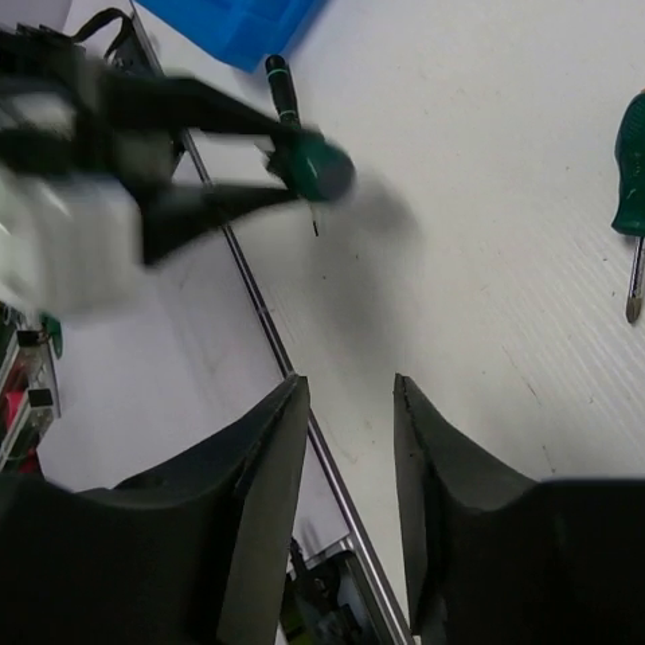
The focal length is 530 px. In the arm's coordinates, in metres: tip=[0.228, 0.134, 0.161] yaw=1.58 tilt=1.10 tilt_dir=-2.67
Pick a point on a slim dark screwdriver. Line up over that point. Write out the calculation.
Slim dark screwdriver: pixel (278, 78)
Spot straight below the gripper: (559, 374)
Error right in the picture: about -0.211 m
Error up in the picture: about 0.217 m
Picture right, in the arm's axes = (cos(yaw), sin(yaw)) = (cos(1.58), sin(1.58)) = (-0.009, 1.000)
Picture up, in the arm's axes = (-sin(yaw), cos(yaw)) = (-1.000, -0.009)
Move = error right * picture right + error up * picture up = -0.211 * (-0.009, 1.000) + 0.217 * (-1.000, -0.009) = (-0.215, -0.213) m
Target = tip + move = (0.228, 0.134) + (-0.215, -0.213) = (0.013, -0.079) m
Distance to move = sqrt((-0.215)^2 + (-0.213)^2) = 0.303 m
Lined up already (within 0.02 m)? 0.303 >= 0.02, so no
